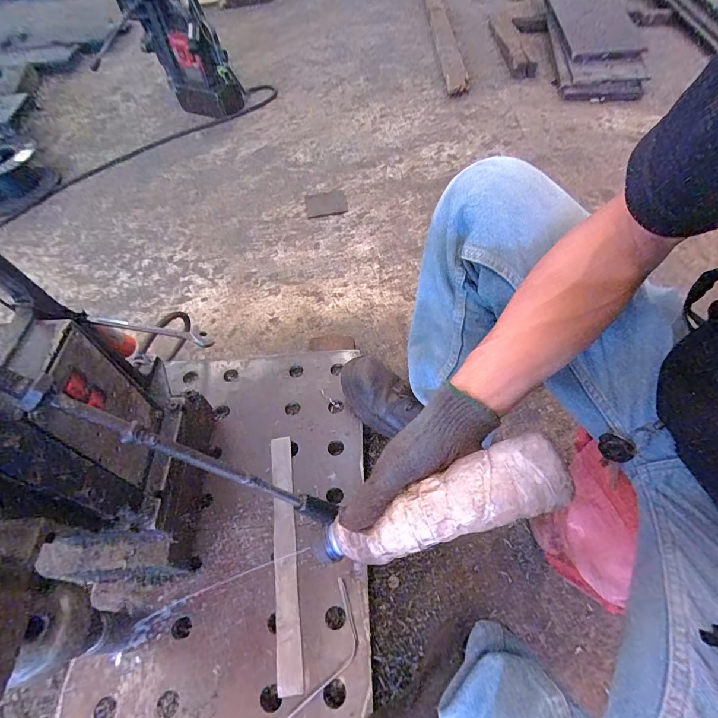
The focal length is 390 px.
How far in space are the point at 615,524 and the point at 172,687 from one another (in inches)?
22.16

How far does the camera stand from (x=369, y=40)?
2041 millimetres

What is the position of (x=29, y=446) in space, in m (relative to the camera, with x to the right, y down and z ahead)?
(-0.270, 0.072, 0.328)

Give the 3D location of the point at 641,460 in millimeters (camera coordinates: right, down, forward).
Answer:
(279, 100, 380)

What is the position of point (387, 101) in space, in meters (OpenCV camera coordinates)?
(0.119, -1.037, 1.600)

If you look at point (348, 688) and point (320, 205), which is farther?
point (320, 205)

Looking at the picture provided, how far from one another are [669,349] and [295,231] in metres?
0.95

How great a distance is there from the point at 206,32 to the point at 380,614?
1.77m

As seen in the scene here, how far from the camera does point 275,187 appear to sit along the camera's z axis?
1265 millimetres

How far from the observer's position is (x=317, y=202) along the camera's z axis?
118.7cm

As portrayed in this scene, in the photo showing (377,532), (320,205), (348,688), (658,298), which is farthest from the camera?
(320,205)

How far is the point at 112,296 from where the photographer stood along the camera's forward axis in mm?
1020

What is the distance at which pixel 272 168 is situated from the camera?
51.88 inches

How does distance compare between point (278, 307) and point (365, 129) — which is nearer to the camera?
point (278, 307)

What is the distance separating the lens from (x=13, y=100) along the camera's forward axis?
1503mm

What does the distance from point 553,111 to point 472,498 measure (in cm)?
167.2

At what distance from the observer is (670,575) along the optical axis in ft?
0.94

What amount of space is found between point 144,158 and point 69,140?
1.208 ft

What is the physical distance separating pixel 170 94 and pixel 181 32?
0.33 metres

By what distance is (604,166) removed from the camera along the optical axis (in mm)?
1221

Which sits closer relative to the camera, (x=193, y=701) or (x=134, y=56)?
(x=193, y=701)

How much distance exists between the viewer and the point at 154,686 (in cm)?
47.2

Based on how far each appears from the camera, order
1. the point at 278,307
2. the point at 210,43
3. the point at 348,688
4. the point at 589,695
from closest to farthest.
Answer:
1. the point at 348,688
2. the point at 589,695
3. the point at 278,307
4. the point at 210,43
